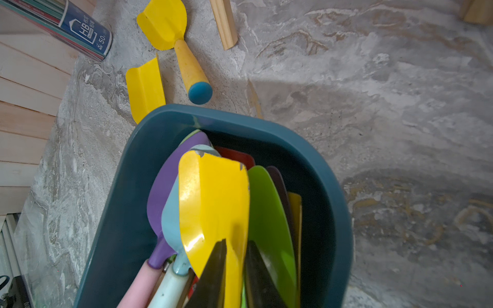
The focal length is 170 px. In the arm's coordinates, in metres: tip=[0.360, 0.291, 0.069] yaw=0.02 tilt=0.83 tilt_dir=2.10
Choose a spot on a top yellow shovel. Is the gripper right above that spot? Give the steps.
Top yellow shovel: pixel (161, 20)
Where the gripper would land: (237, 250)
Gap right in the image ≈ -0.147 m
Gap up in the image ≈ 0.261 m
Image right, in the arm's axes = (cos(yaw), sin(yaw)) = (cos(0.02), sin(0.02)) = (1.000, 0.020)
Image up, in the arm's axes = (-sin(yaw), cos(yaw)) = (-0.020, 1.000)
Move = gap right · image right + gap up · image up = -0.147 · (1.000, 0.020) + 0.261 · (-0.020, 1.000) = (-0.152, 0.258) m
Goal = tip + move = (0.360, 0.291) + (-0.152, 0.258) = (0.208, 0.549) m
Distance to move = √((-0.152)² + 0.258²) = 0.299 m
Lined up (within 0.02 m)? 0.299 ≥ 0.02, so no
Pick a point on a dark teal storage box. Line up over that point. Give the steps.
Dark teal storage box: pixel (124, 243)
Where the gripper would land: (237, 250)
Gap right in the image ≈ -0.122 m
Gap up in the image ≈ -0.014 m, ignoring height (the point only appears above the landing spot because of the viewpoint)
Image right, in the arm's axes = (cos(yaw), sin(yaw)) = (cos(0.02), sin(0.02)) = (1.000, 0.020)
Image up, in the arm's axes = (-sin(yaw), cos(yaw)) = (-0.020, 1.000)
Move = gap right · image right + gap up · image up = -0.122 · (1.000, 0.020) + (-0.014) · (-0.020, 1.000) = (-0.122, -0.016) m
Goal = tip + move = (0.360, 0.291) + (-0.122, -0.016) = (0.238, 0.275) m
Distance to move = √((-0.122)² + (-0.016)²) = 0.123 m
Lined up before moving (within 0.02 m)? 0.123 ≥ 0.02, so no
